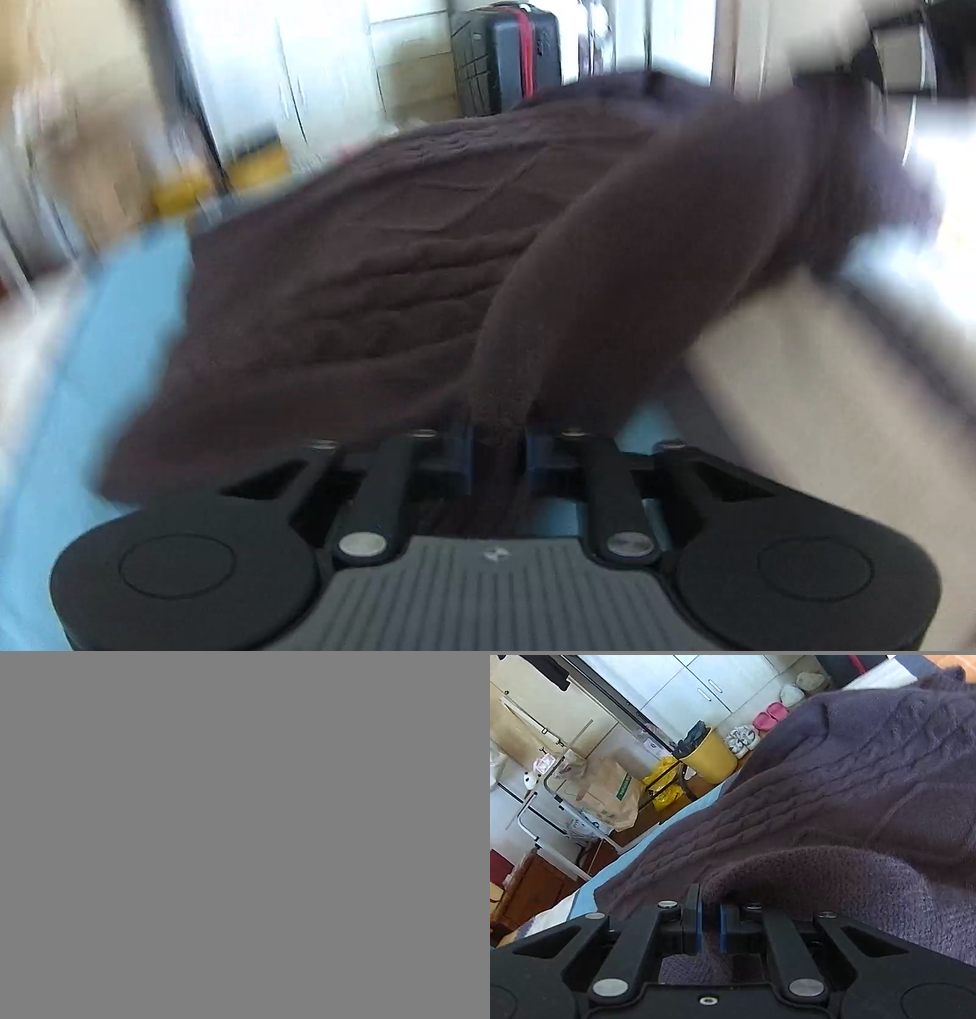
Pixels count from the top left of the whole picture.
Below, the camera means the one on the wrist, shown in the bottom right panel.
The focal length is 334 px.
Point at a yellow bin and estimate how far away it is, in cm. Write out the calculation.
Position in the image: (707, 757)
Opposite edges: (699, 773), (726, 746)
Apparent size = sqrt((726 - 699)**2 + (773 - 746)**2) = 38 px
Actual size ~ 18.9 cm
Distance = focal length * actual size / apparent size = 334 * 18.9 / 38 = 166.1 cm
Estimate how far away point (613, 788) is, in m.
1.706
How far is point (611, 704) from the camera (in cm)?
178.7
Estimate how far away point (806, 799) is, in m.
0.308
